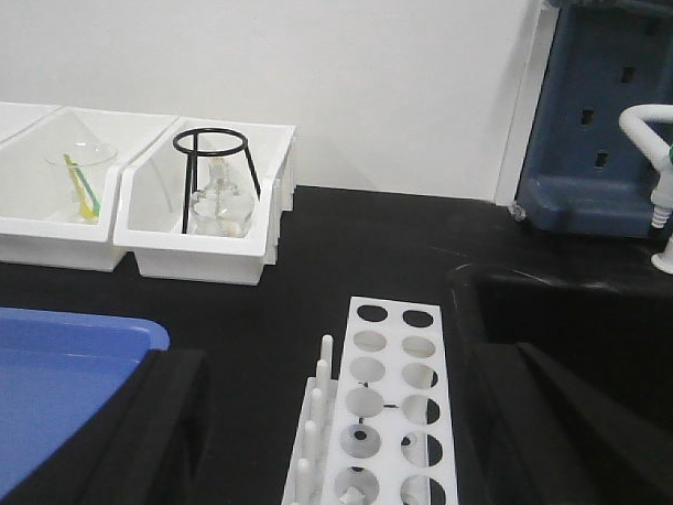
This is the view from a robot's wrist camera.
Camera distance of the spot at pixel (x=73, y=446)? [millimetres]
80 millimeters
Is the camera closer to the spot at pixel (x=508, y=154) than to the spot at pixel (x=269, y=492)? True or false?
false
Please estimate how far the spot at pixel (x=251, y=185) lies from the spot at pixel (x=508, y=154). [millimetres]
365 millimeters
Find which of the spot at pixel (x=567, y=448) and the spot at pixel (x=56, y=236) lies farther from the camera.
the spot at pixel (x=56, y=236)
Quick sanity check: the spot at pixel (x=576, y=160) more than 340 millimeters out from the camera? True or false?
true
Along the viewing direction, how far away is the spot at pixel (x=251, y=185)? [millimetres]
653 millimeters
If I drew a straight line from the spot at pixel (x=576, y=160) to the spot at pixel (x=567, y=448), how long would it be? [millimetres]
733 millimeters
